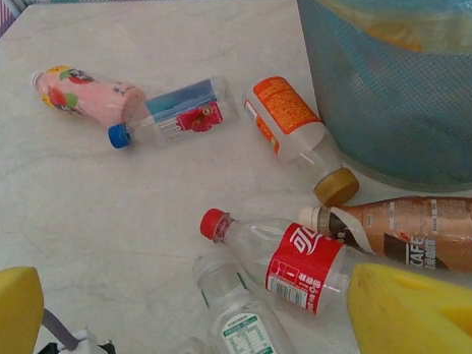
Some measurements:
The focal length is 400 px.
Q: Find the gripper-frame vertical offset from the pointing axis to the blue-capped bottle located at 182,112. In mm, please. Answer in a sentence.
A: In the gripper's frame, the vertical correction needed to align with the blue-capped bottle located at 182,112 is 113 mm down.
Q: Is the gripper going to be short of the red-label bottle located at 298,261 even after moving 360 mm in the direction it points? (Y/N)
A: N
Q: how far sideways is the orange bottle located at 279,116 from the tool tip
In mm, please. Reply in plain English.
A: 92 mm to the right to line up with the orange bottle located at 279,116.
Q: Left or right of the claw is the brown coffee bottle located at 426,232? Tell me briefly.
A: Right for the brown coffee bottle located at 426,232.
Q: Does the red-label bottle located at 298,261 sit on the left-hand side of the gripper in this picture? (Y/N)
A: N
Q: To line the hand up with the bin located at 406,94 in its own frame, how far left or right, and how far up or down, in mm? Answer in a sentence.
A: In gripper coordinates, pointing the fingers straight at the bin located at 406,94 calls for a shift of 155 mm to the right and 27 mm down.
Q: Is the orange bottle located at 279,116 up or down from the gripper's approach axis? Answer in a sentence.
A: For pointing at the orange bottle located at 279,116, the required vertical shift in the gripper's frame is down.
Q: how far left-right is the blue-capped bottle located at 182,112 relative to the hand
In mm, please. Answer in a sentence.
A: It's 9 mm to the left.
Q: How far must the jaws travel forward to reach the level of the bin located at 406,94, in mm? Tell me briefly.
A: 203 mm ahead.
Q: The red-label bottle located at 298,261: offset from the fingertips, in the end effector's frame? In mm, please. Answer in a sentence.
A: The fingertips will meet the red-label bottle located at 298,261 after a gripper-frame move of 87 mm to the right, 159 mm down and 175 mm forward.
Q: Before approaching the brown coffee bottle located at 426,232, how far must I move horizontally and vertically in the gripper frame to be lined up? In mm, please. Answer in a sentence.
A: To line the gripper up with the brown coffee bottle located at 426,232 in its own frame, it should move 185 mm to the right and 132 mm down.
